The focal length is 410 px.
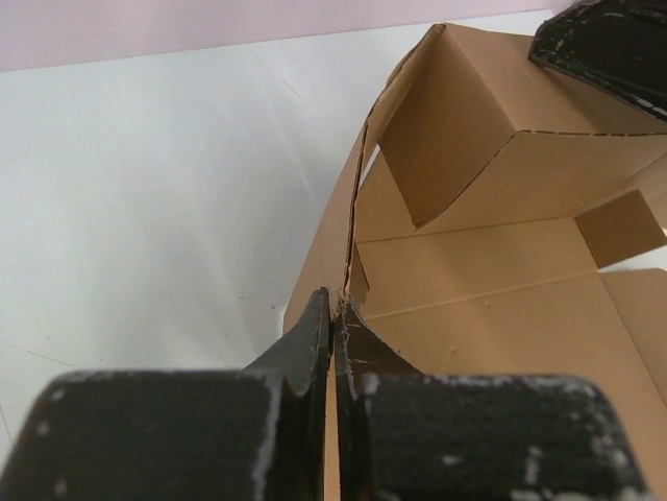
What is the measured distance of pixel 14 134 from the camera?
27.6 cm

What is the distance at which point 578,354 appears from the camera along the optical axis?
0.316 m

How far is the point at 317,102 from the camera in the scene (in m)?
0.362

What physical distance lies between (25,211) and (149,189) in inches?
2.97

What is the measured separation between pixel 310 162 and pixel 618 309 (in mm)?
286

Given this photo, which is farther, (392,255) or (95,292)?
(392,255)

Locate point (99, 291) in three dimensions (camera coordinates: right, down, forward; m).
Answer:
(-0.149, 0.024, 0.253)

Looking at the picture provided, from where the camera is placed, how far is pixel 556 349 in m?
0.313

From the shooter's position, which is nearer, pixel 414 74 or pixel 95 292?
pixel 414 74

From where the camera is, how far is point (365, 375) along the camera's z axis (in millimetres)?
78

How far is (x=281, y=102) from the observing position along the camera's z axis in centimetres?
35.1

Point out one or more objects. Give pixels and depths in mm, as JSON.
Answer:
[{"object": "sheet", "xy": [490, 303], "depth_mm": 312}]

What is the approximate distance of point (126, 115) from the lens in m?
0.306

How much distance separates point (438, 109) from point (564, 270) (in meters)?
0.236

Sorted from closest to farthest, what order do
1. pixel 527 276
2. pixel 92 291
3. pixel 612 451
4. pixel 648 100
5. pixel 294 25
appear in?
pixel 612 451
pixel 648 100
pixel 92 291
pixel 527 276
pixel 294 25

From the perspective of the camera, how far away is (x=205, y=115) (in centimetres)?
32.5

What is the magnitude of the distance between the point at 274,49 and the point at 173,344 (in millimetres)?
276

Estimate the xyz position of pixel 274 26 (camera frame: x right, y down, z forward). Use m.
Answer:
(-0.056, -0.205, 0.365)
